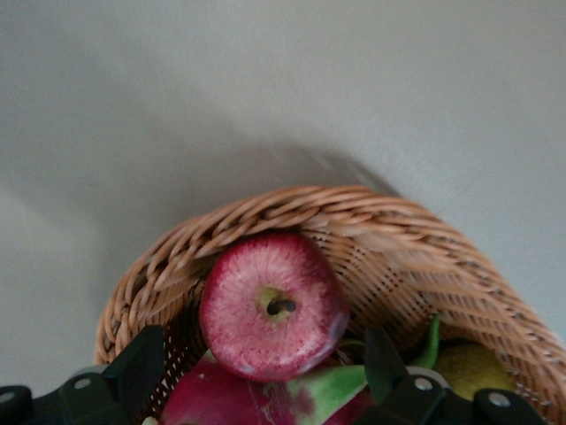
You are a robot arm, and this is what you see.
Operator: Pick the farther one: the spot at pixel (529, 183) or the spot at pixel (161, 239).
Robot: spot at pixel (529, 183)
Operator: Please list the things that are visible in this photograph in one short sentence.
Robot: The photograph shows a wicker basket, a red apple, a pinkish-red fruit with green parts, a yellowish-green fruit and two black gripper jaws.
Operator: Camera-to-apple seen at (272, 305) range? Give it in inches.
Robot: 6.1
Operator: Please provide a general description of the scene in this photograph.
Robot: A woven wicker basket containing several pieces of produce rests against a plain, pale grey background. Two black gripper jaws extend into view from the bottom of the photograph, and a soft shadow falls on the surface behind the basket.
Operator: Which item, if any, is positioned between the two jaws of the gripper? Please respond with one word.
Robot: Apple
